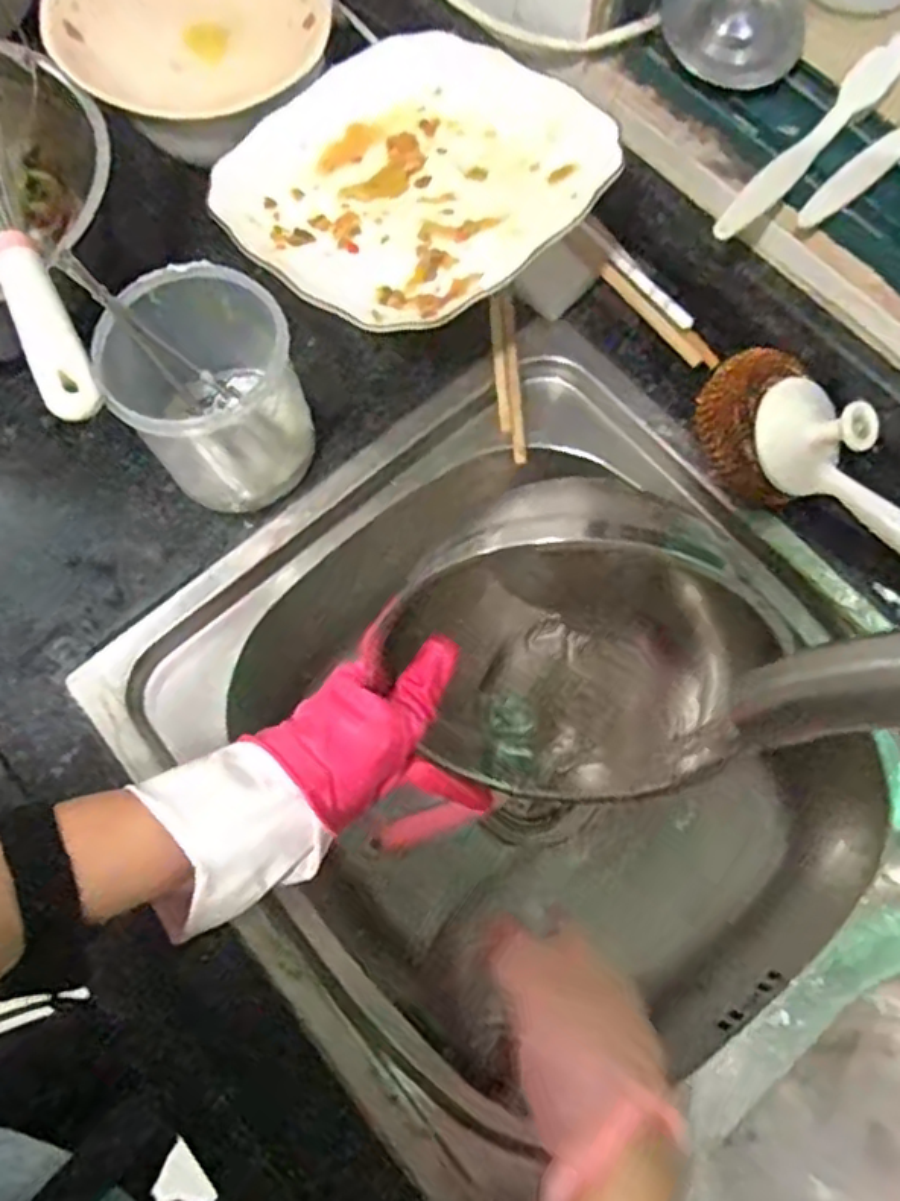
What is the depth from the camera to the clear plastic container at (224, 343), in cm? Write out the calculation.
Edges: (208, 261), (210, 510)
True size across the line of sight ≈ 14.1 cm
Apparent size = √((210 − 208)² + (510 − 261)²) = 249 px
Focal length ≈ 860 px
Depth = focal length × true size ÷ apparent size = 860 × 14.1 ÷ 249 = 48.7 cm
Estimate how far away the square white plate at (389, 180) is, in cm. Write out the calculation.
Edges: (293, 294), (544, 74)
True size across the line of sight ≈ 18.9 cm
Apparent size = √((544 − 293)² + (294 − 74)²) = 334 px
Depth = focal length × true size ÷ apparent size = 860 × 18.9 ÷ 334 = 48.7 cm
